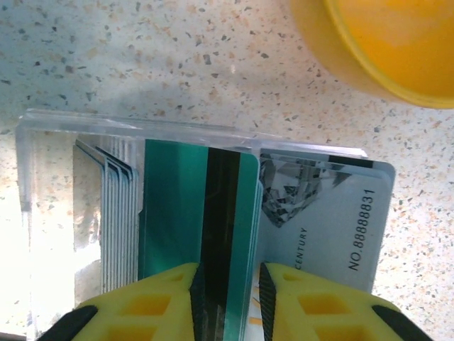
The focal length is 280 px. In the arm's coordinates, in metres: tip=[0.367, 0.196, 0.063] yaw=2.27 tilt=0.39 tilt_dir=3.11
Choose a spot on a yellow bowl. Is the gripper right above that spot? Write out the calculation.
Yellow bowl: pixel (390, 47)
Where the gripper would land: (232, 276)
Offset right in the image ≈ 0.095 m
Offset up in the image ≈ 0.087 m
Image right, in the arm's axes = (cos(yaw), sin(yaw)) = (cos(2.27), sin(2.27)) = (-0.644, 0.765)
Image up, in the arm's axes = (-sin(yaw), cos(yaw)) = (-0.765, -0.644)
Move = offset right × image right + offset up × image up = 0.095 × (-0.644, 0.765) + 0.087 × (-0.765, -0.644) = (-0.128, 0.017) m
New position = tip + move = (0.367, 0.196) + (-0.128, 0.017) = (0.239, 0.213) m
Length of the move = √((-0.128)² + 0.017²) = 0.129 m
Lined up (within 0.02 m)? 0.129 ≥ 0.02, so no
